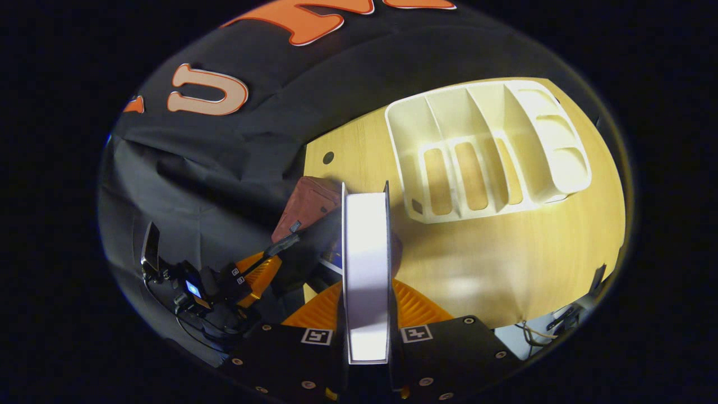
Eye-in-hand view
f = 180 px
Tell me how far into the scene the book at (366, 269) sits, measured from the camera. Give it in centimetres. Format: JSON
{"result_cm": 12.0}
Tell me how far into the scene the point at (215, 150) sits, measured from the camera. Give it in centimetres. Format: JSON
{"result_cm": 50.6}
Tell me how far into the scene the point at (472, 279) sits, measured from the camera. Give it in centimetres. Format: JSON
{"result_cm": 31.1}
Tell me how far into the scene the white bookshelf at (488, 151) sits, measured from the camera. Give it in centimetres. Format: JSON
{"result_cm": 32.2}
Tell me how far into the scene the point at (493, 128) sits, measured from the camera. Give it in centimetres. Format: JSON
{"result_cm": 29.6}
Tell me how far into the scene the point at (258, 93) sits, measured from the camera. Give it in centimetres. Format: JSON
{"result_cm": 33.2}
